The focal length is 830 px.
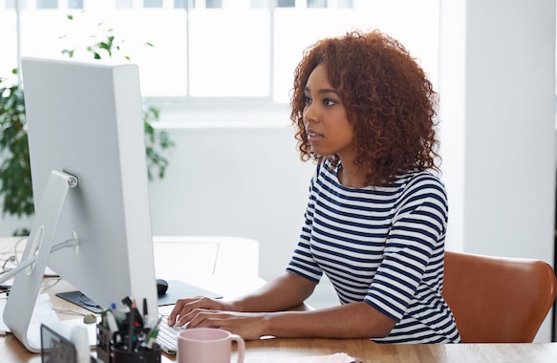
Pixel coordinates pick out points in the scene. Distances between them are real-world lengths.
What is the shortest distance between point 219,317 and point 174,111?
9.52 ft

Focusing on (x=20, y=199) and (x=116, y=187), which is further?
(x=20, y=199)

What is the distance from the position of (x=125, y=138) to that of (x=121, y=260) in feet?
0.60

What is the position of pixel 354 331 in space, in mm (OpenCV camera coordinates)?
(141, 277, 1527)

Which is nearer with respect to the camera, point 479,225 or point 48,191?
point 48,191

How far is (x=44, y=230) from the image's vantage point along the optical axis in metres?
1.40

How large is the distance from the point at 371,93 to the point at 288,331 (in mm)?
520

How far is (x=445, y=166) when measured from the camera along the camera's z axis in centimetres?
385

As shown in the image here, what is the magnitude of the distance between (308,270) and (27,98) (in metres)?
0.71

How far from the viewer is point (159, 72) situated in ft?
14.1

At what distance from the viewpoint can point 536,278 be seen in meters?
1.75

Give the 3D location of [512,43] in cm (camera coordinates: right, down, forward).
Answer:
(95, -56, 335)

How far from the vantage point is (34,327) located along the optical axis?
154 cm

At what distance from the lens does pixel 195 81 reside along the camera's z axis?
431 cm

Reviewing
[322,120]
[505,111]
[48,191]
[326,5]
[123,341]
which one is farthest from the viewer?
[326,5]

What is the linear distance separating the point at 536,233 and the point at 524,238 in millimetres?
50

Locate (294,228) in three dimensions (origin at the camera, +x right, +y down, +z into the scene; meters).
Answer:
(0.08, 0.24, 4.21)

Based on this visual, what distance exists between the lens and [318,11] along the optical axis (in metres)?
4.28

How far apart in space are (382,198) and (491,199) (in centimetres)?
188

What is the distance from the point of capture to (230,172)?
165 inches

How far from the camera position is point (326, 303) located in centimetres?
417

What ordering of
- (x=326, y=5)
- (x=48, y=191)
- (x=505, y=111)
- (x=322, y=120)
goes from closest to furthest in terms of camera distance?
(x=48, y=191), (x=322, y=120), (x=505, y=111), (x=326, y=5)

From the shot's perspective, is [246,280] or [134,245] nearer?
[134,245]
